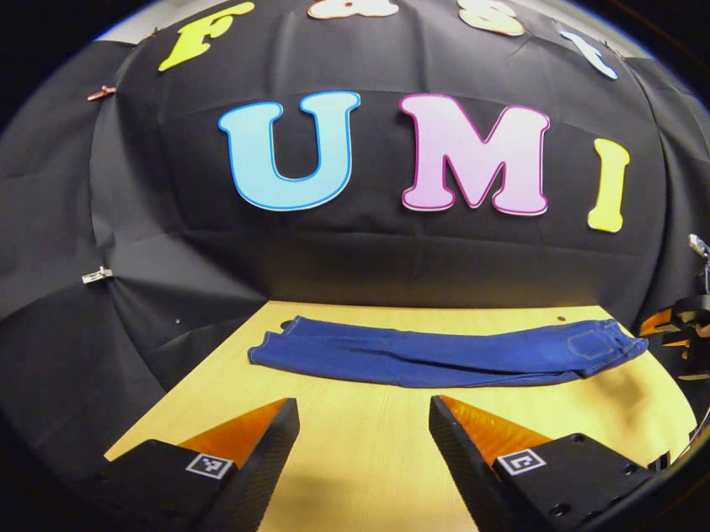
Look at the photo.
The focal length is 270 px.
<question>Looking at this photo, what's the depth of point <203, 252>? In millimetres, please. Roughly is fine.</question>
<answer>In this image, the depth of point <203, 252> is roughly 734 millimetres.</answer>
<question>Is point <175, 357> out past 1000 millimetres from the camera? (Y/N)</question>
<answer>N</answer>
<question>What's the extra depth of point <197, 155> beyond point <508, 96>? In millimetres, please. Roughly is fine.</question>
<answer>From the camera, point <197, 155> is more distant than point <508, 96> by 158 millimetres.</answer>
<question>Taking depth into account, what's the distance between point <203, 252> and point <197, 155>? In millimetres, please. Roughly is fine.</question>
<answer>In the real scene, point <203, 252> and point <197, 155> are separated by 332 millimetres, point to point.</answer>
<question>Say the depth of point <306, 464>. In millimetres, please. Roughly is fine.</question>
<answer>Point <306, 464> lies at roughly 284 millimetres from the camera.</answer>
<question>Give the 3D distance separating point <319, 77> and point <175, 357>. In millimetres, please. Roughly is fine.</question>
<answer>distance from point <319, 77> to point <175, 357> is roughly 1004 millimetres</answer>
